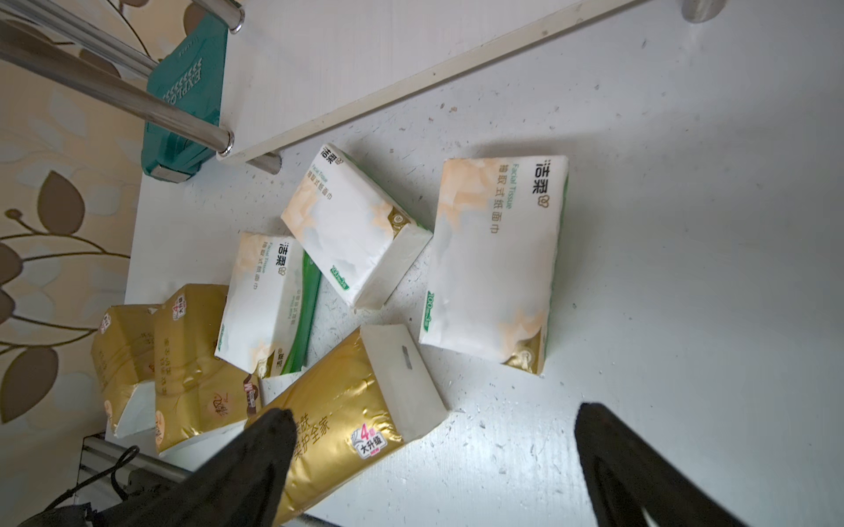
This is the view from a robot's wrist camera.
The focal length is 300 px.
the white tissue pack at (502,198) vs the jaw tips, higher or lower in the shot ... Higher
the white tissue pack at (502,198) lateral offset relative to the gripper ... Right: 52 mm
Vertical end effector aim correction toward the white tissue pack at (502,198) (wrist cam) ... Up
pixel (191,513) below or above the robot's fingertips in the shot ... Below
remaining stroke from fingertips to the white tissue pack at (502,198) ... 142 mm
